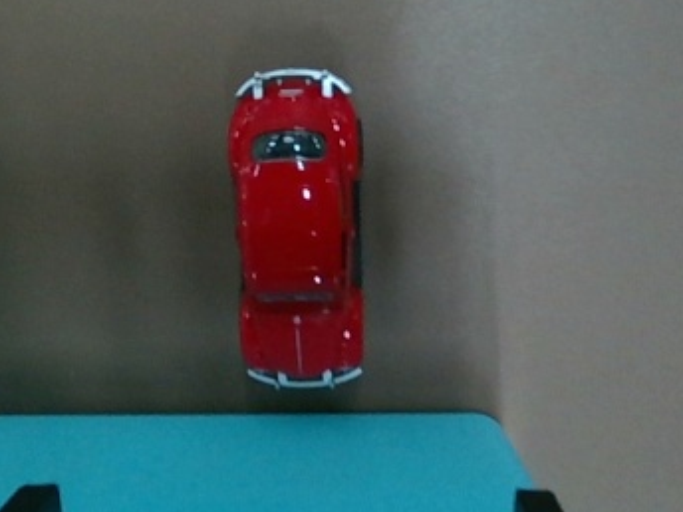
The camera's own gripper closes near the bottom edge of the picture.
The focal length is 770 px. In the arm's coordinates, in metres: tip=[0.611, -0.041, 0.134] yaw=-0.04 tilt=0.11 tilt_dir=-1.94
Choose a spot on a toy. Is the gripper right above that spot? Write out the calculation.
Toy: at (294, 137)
Going straight down, the gripper lands at: (322, 334)
Error right in the picture ~ -0.008 m
Error up in the picture ~ 0.069 m
Picture right, in the arm's axes = (cos(yaw), sin(yaw)) = (cos(-0.04), sin(-0.04)) = (0.999, -0.040)
Picture up, in the arm's axes = (-sin(yaw), cos(yaw)) = (0.040, 0.999)
Move = error right * picture right + error up * picture up = -0.008 * (0.999, -0.040) + 0.069 * (0.040, 0.999) = (-0.005, 0.069) m
Target = tip + move = (0.611, -0.041) + (-0.005, 0.069) = (0.606, 0.028) m
Length of the move = sqrt((-0.005)**2 + 0.069**2) = 0.069 m
Lined up (within 0.02 m)? 0.069 >= 0.02, so no
